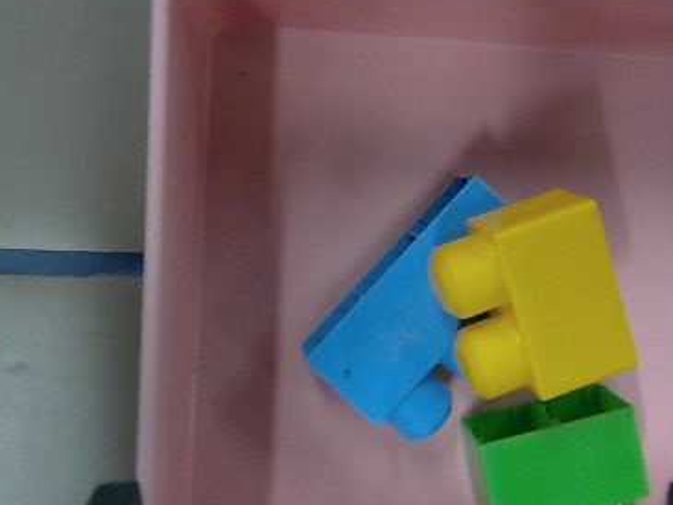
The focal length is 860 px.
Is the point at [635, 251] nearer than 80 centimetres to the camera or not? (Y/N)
Y
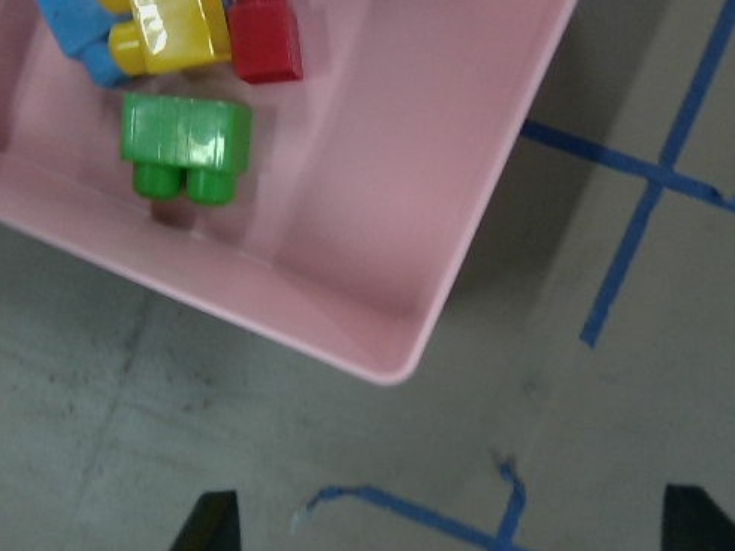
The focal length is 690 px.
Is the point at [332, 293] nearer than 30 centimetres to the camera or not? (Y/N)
N
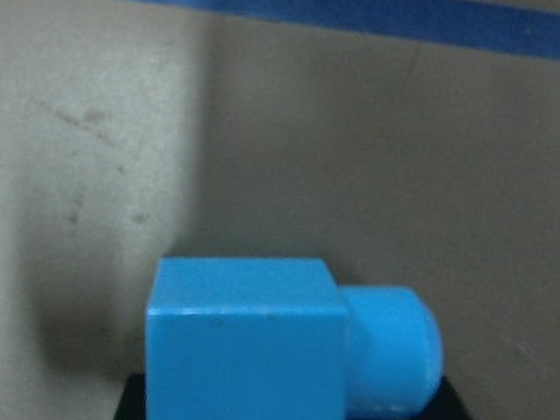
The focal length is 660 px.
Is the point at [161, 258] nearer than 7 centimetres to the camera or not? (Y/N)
N
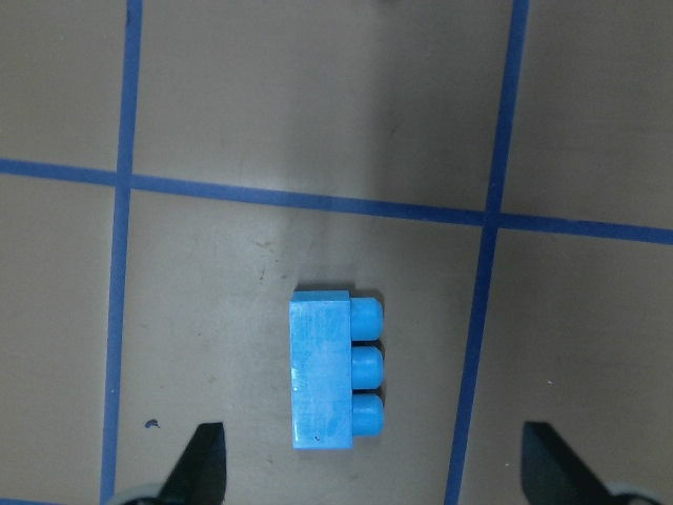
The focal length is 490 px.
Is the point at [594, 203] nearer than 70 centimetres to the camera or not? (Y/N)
Y
